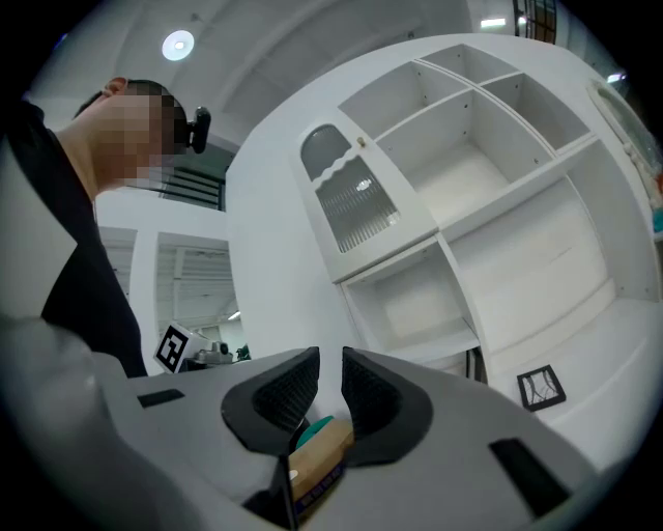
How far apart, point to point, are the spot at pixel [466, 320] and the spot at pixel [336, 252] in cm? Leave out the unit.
42.6
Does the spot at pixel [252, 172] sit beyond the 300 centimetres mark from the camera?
No
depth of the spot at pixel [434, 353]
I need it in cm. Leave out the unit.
29.6
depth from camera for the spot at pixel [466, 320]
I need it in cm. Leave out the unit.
35.1
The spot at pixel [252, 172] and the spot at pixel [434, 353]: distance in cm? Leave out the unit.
200.7
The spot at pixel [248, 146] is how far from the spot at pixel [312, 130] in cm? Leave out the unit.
190.4
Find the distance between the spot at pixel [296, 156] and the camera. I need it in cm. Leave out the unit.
56.3
